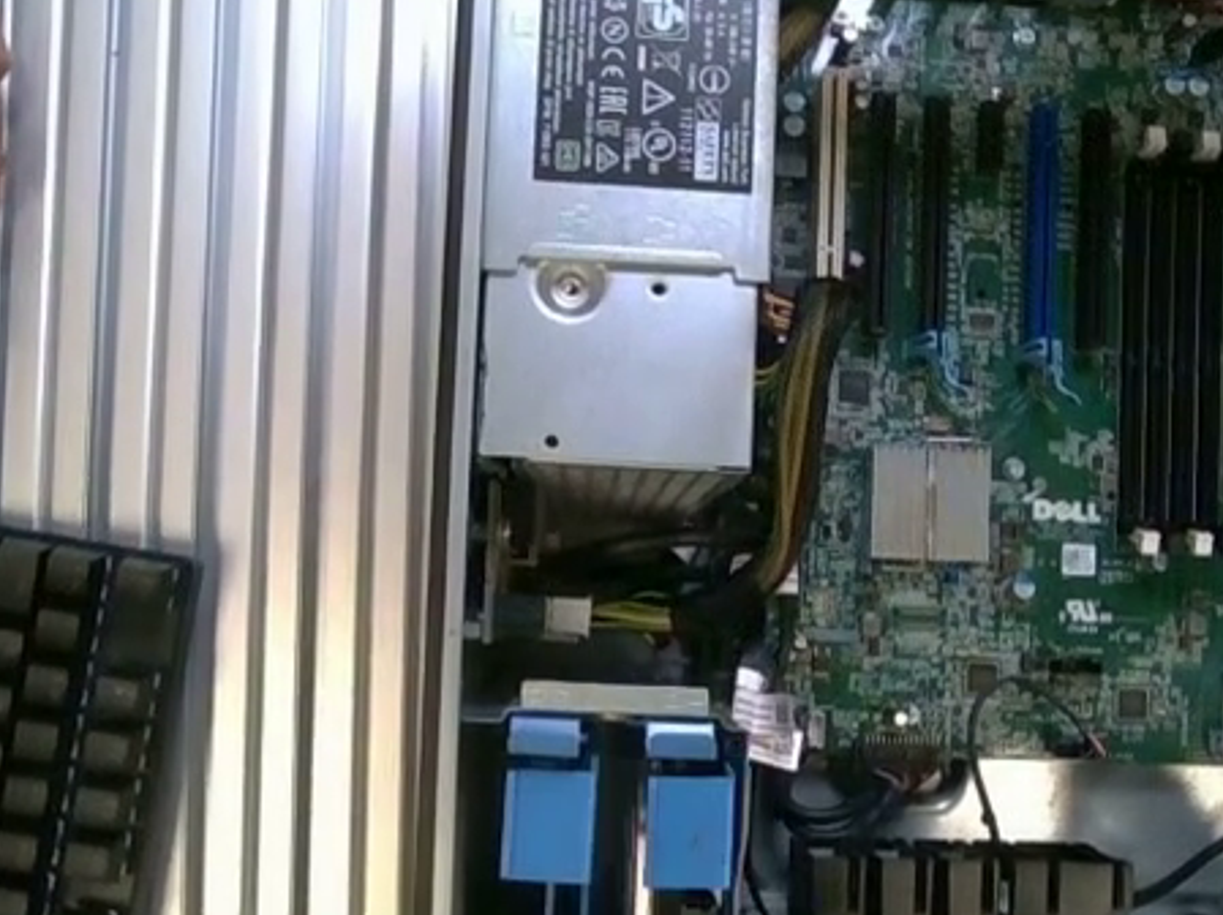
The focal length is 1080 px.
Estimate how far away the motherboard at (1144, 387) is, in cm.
40.8
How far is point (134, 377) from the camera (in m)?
0.40
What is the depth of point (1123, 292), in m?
0.40
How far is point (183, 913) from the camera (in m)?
0.40
